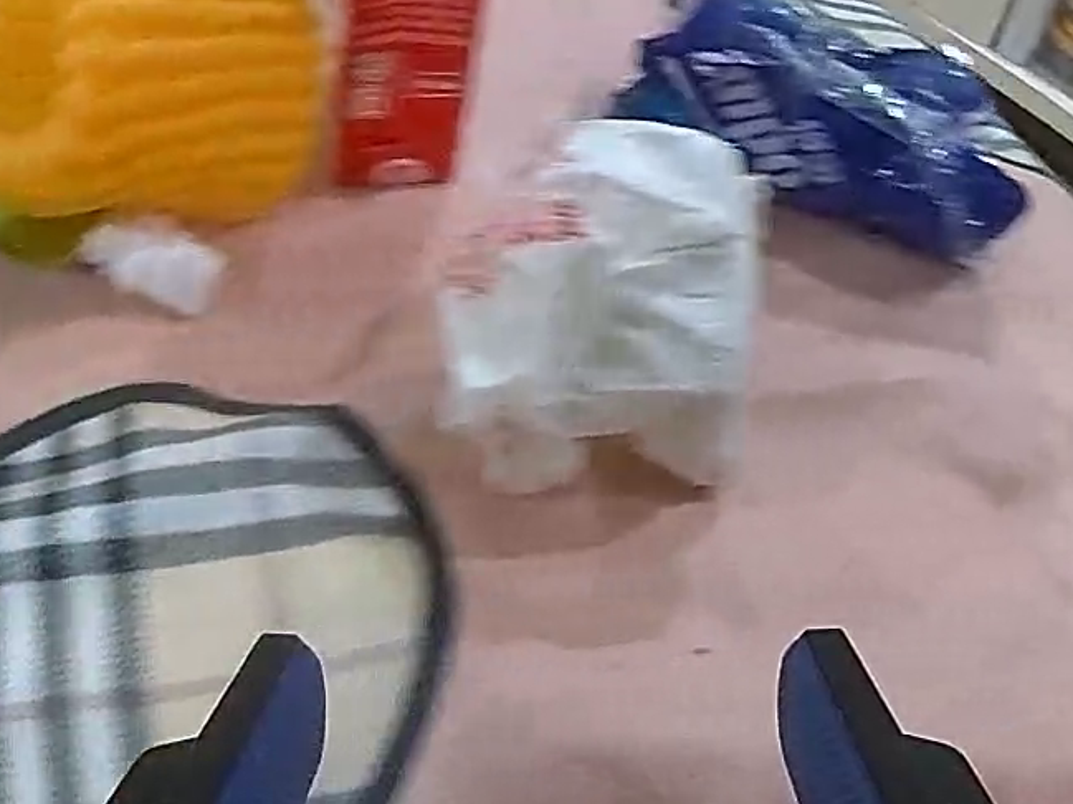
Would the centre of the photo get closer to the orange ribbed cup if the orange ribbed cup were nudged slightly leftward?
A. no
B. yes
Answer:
A
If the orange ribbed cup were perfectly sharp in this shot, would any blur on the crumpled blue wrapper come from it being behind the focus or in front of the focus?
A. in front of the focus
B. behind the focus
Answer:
B
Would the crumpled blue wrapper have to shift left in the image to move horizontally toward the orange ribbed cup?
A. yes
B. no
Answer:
A
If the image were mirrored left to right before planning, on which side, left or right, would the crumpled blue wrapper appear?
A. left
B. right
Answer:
A
